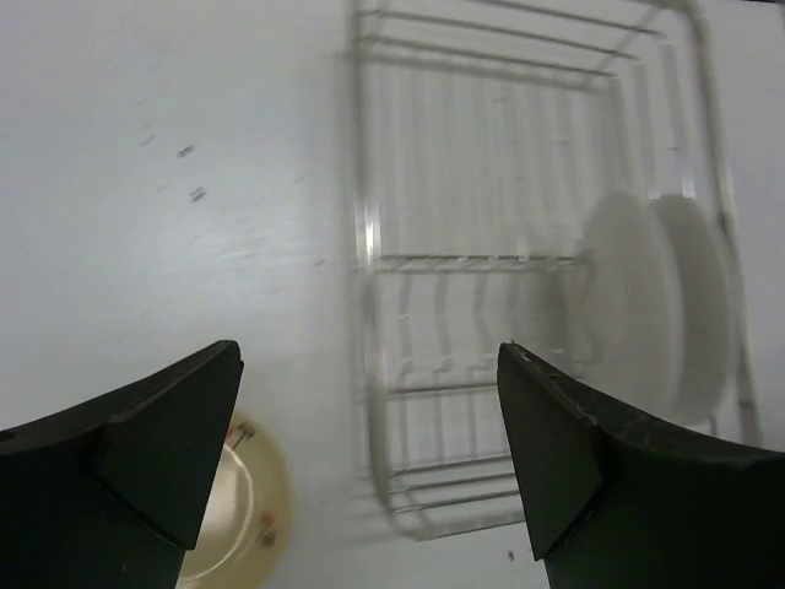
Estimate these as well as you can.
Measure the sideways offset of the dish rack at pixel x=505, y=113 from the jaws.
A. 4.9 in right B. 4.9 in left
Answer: A. 4.9 in right
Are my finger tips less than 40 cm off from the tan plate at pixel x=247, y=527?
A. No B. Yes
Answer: B. Yes
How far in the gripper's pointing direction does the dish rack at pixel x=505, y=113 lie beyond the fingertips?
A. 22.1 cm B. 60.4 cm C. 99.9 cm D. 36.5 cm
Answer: D. 36.5 cm
